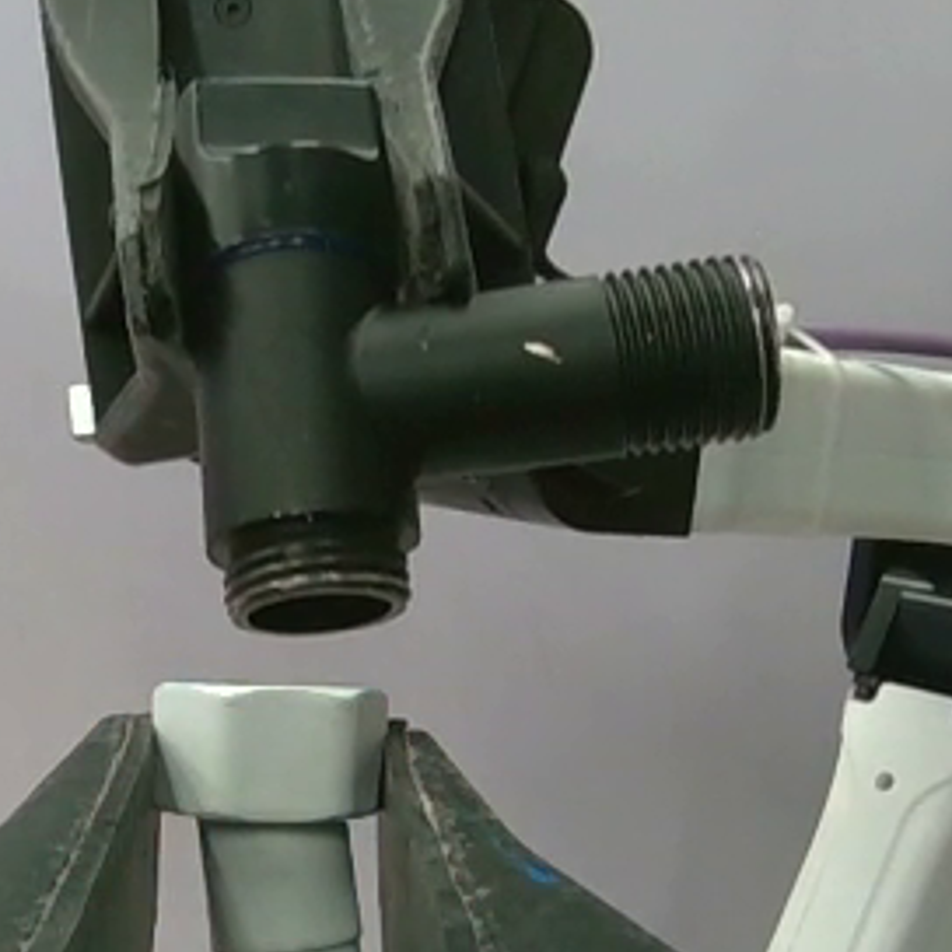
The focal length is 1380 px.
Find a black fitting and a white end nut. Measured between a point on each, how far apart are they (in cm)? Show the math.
Black fitting: pixel (309, 400), depth ≈ 14.4 cm
White end nut: pixel (278, 754), depth ≈ 13.7 cm
Offset in the image plane ≈ 3.6 cm
Depth offset = 14.4 - 13.7 = 0.7 cm
Total distance = sqrt(offset in the image plane^2 + depth offset^2) = sqrt(3.6^2 + 0.7^2) = 3.7 cm
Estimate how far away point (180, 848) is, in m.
0.768
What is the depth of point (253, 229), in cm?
14.9
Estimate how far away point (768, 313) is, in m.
0.140
